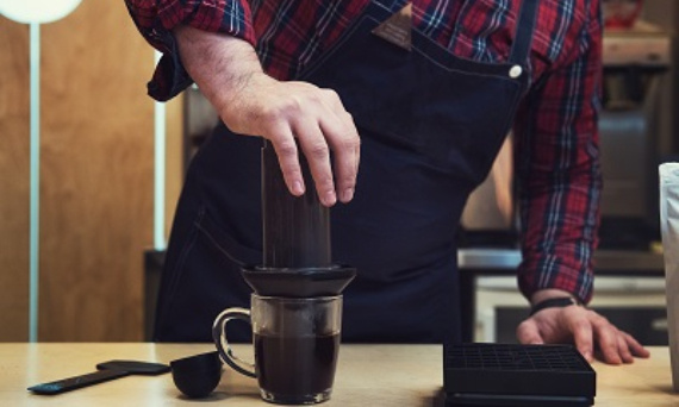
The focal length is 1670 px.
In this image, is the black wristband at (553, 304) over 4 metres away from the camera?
no

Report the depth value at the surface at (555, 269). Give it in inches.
90.9

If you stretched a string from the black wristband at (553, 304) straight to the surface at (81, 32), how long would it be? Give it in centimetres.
131.0

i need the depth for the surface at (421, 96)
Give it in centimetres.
213.8

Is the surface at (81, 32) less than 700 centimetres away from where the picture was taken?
yes

